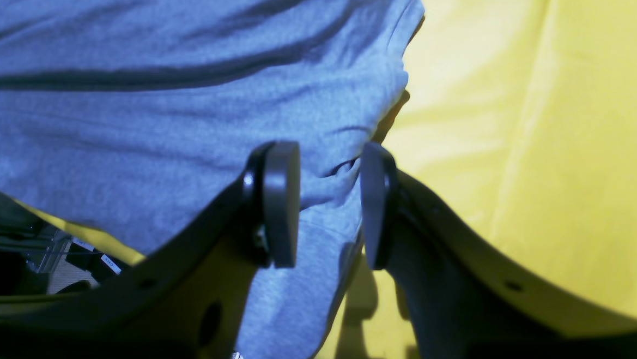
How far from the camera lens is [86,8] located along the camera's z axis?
0.974 ft

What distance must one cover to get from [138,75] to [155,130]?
0.06 metres

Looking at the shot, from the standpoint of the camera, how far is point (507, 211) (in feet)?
0.79

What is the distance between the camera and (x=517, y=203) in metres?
0.24

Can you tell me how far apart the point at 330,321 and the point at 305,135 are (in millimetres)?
152

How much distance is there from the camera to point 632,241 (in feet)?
0.74

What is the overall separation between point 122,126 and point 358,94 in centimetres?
22.5

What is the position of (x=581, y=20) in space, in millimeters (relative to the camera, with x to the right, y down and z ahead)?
(248, -150, 269)

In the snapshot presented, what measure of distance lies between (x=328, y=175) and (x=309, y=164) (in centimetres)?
1.9

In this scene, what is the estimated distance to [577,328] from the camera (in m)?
0.04

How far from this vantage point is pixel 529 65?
0.27 m

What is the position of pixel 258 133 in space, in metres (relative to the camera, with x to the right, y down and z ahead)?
(-0.054, -0.042, 0.271)

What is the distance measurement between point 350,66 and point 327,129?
0.225 feet

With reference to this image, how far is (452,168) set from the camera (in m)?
0.25

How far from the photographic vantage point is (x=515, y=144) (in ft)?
0.82

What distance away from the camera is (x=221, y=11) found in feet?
0.91

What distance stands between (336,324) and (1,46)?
428 millimetres

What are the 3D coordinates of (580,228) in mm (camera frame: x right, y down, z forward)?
(210, 40, 232)
